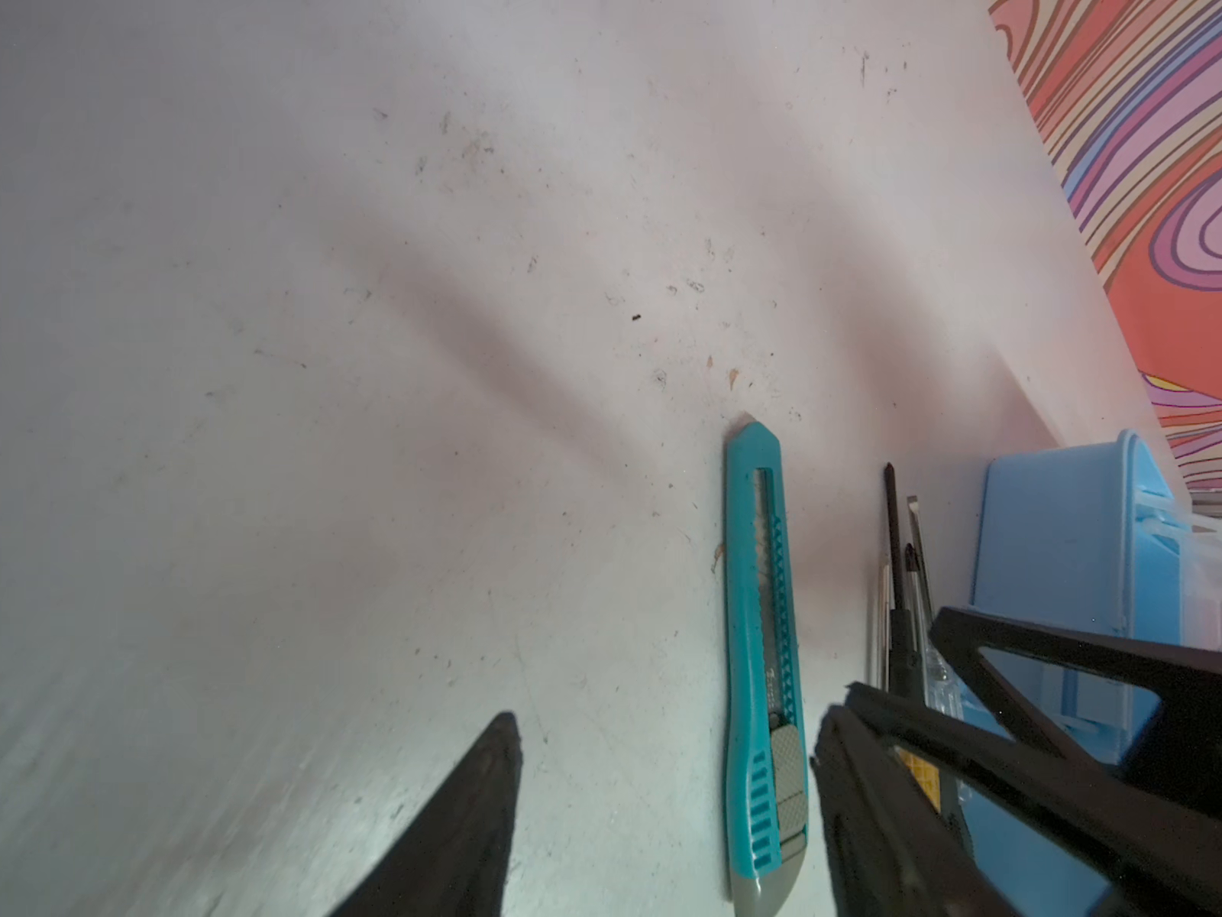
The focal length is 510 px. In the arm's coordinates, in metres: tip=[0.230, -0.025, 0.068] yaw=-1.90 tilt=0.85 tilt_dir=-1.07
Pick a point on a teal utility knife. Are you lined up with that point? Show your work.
Teal utility knife: at (765, 711)
Spot straight below the gripper: (525, 668)
Gap right in the picture ~ 0.083 m
Gap up in the picture ~ -0.024 m
Picture right, in the arm's axes = (cos(yaw), sin(yaw)) = (cos(-1.90), sin(-1.90)) = (-0.323, -0.946)
Picture up, in the arm's axes = (-sin(yaw), cos(yaw)) = (0.946, -0.323)
Move = gap right * picture right + gap up * picture up = 0.083 * (-0.323, -0.946) + (-0.024) * (0.946, -0.323) = (-0.050, -0.071) m
Target = tip + move = (0.230, -0.025) + (-0.050, -0.071) = (0.180, -0.096) m
Length of the move = sqrt((-0.050)**2 + (-0.071)**2) = 0.087 m
Lined up (within 0.02 m)? 0.087 >= 0.02, so no
